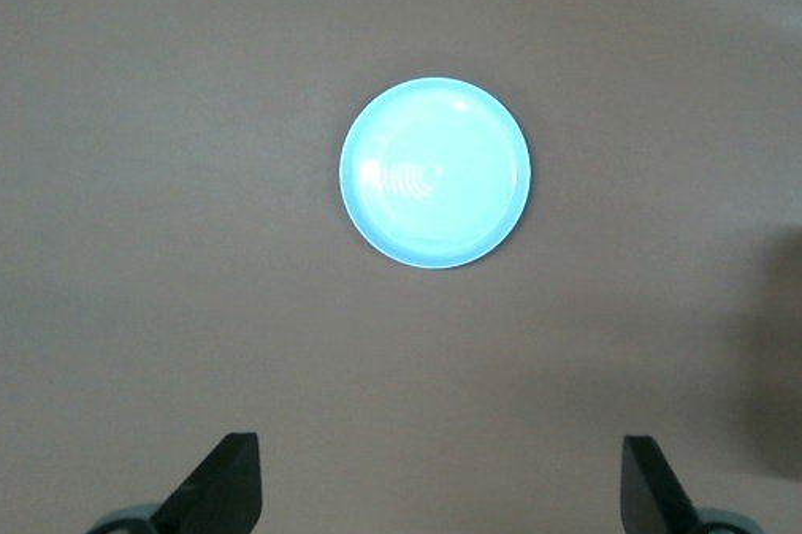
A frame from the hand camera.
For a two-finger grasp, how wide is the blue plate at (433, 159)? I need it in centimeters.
18.5 centimeters
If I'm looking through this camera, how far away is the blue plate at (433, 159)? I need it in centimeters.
60.9 centimeters
